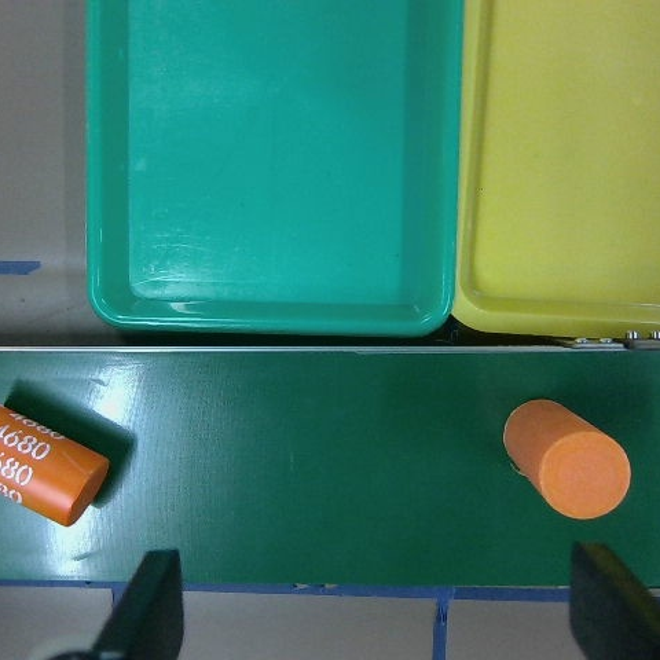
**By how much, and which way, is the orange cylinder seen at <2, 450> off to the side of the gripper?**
Best guess: 0.205 m to the left.

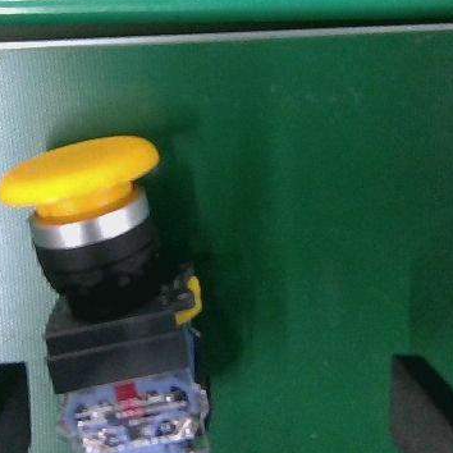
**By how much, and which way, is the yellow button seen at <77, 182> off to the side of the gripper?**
Best guess: 0.030 m to the left.

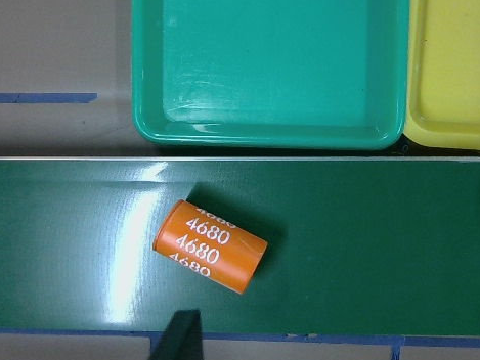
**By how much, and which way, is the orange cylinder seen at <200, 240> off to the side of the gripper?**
Best guess: 0.098 m to the left.

